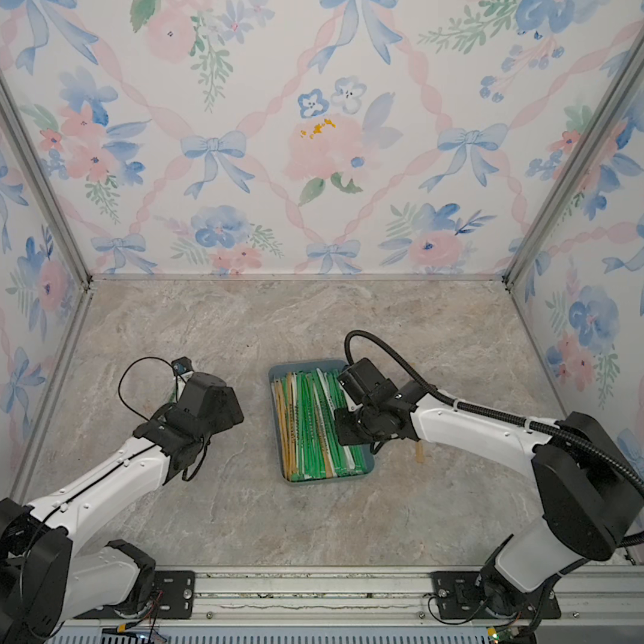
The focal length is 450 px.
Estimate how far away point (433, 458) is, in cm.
91.7
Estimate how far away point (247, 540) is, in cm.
81.9
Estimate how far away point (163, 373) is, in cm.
103.9
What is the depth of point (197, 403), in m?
0.667
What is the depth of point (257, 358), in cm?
107.0
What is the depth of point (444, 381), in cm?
103.3
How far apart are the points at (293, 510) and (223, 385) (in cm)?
32.0
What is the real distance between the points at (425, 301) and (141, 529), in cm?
86.5
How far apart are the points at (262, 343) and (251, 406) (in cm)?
17.8
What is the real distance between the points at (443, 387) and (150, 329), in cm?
71.7
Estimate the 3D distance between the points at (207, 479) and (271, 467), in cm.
12.8
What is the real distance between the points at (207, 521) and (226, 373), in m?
0.328
